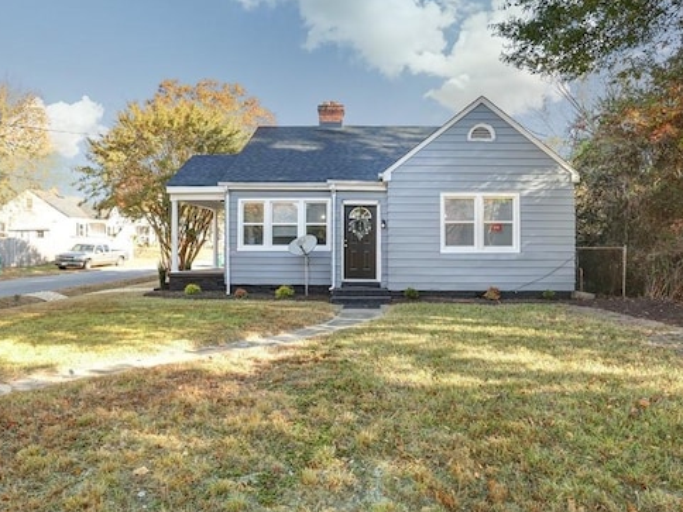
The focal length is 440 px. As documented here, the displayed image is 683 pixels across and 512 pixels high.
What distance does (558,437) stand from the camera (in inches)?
124

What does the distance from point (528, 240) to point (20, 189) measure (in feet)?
109

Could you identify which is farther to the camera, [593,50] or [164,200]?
[164,200]

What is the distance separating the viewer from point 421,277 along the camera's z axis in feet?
37.8

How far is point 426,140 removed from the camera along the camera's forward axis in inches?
444

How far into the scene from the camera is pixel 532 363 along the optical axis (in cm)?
503

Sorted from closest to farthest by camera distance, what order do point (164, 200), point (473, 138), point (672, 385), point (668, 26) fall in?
point (672, 385) → point (668, 26) → point (473, 138) → point (164, 200)

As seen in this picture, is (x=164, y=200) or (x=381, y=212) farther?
(x=164, y=200)

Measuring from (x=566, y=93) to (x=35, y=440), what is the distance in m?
21.1

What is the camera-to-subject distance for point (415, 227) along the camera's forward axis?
37.7 feet

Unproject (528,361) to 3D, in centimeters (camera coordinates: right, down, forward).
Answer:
(221, 124, 509)

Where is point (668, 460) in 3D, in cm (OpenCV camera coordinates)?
(214, 134, 277)

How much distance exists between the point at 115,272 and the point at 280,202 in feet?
48.7

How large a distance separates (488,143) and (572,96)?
10375 millimetres

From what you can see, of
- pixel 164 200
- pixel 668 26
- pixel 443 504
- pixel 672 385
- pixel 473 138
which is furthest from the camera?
pixel 164 200

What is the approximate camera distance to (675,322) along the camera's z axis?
300 inches

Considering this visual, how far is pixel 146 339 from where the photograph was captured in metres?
6.98

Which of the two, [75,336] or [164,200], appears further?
[164,200]

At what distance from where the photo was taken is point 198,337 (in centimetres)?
700

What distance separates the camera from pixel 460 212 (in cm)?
1145

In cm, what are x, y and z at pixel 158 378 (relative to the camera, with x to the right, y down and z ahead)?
(-194, 132, 495)

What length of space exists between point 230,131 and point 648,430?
752 inches

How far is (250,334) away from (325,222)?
5.53m
